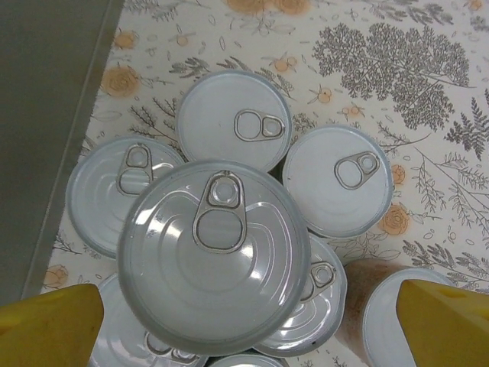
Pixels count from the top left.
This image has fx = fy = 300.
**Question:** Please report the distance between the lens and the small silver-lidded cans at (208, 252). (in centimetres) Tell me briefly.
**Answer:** Depth: 11.5 cm.

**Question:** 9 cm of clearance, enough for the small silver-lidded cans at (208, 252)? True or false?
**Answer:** true

